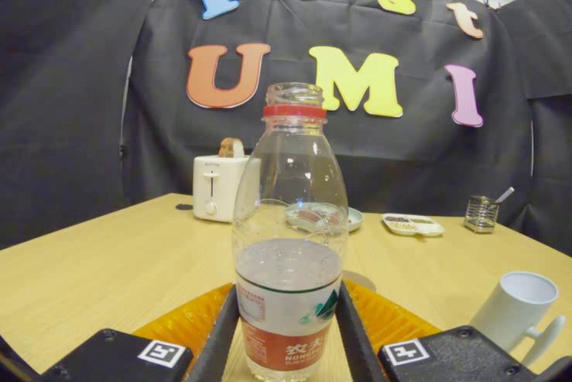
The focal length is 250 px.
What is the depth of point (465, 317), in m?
0.21
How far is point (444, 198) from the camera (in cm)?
82.3
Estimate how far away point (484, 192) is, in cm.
81.4
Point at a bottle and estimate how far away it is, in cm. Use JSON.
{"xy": [290, 204], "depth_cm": 10.5}
